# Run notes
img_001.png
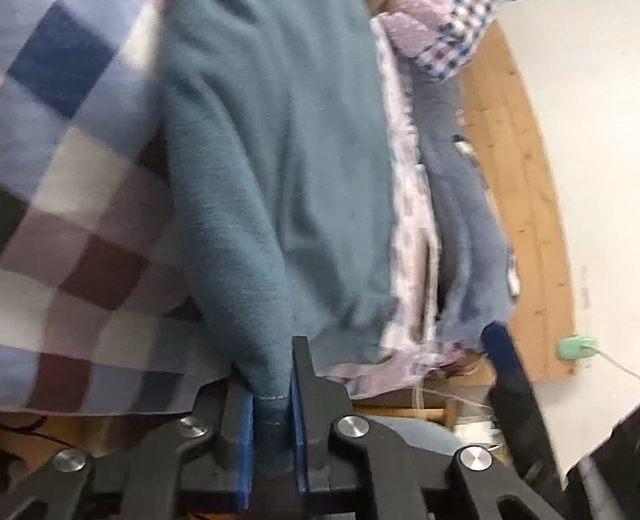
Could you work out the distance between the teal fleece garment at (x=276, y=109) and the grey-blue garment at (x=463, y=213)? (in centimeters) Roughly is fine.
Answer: around 77 cm
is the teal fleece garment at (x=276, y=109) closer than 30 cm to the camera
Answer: yes
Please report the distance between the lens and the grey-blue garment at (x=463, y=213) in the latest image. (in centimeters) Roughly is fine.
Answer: around 83 cm
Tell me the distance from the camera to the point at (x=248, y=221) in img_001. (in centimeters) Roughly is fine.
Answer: around 10 cm
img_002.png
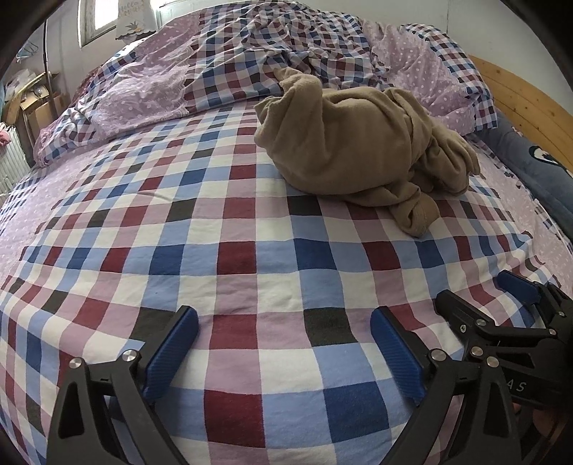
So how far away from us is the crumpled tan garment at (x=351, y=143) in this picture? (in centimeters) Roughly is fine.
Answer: around 13 cm
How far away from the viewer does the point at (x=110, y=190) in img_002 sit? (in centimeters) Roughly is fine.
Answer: around 19 cm
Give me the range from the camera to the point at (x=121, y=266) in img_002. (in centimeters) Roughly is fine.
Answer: around 13 cm
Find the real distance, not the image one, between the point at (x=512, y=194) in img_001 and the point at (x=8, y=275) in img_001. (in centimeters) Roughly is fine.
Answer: around 126 cm
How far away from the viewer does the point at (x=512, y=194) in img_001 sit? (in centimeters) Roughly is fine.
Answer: around 113 cm
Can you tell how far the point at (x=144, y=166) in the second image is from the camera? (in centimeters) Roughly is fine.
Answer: around 22 cm
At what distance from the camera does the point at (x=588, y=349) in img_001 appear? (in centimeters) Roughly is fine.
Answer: around 92 cm
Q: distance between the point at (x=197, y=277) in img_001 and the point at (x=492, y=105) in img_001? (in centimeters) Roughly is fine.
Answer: around 139 cm
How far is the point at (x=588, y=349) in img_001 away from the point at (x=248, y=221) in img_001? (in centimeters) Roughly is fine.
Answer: around 116 cm
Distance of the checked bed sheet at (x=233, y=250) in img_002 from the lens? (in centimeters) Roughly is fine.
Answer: around 14 cm
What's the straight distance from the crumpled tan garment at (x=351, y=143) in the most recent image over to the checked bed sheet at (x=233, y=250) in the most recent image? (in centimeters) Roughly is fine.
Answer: around 11 cm
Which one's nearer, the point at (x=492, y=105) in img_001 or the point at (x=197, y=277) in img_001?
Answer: the point at (x=197, y=277) in img_001
